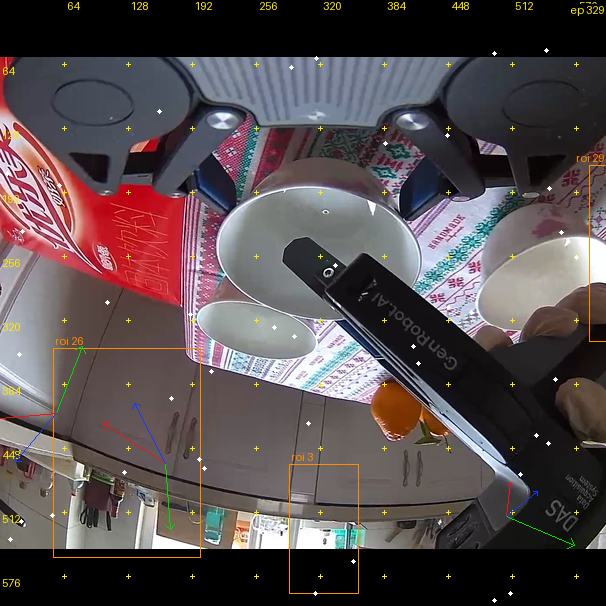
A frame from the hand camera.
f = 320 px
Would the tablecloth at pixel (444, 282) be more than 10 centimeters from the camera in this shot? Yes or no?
Yes
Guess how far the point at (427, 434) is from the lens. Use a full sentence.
From the viewpoint of this photo, the point at (427, 434) is 47.9 centimeters away.
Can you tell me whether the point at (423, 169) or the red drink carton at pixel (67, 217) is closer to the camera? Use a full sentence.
Looking at the point at (423, 169) and the red drink carton at pixel (67, 217), what sits nearer the lens is the point at (423, 169).
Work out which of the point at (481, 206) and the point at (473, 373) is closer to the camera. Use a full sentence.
In this photo, of the point at (481, 206) and the point at (473, 373), the one closer to the camera is the point at (473, 373).
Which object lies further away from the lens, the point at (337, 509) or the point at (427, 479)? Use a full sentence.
Of the point at (337, 509) and the point at (427, 479), the camera is farther from the point at (427, 479).
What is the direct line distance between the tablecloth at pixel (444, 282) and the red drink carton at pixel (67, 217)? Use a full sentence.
Going straight from the tablecloth at pixel (444, 282) to the red drink carton at pixel (67, 217) covers 39.0 centimeters.
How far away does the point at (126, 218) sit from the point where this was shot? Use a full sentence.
In this image, the depth of the point at (126, 218) is roughly 26.8 centimeters.
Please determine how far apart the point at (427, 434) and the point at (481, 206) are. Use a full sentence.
Between the point at (427, 434) and the point at (481, 206), the distance is 41.5 centimeters.
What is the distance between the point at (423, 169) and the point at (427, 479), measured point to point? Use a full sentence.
In the real scene, the point at (423, 169) and the point at (427, 479) are separated by 127.1 centimeters, point to point.
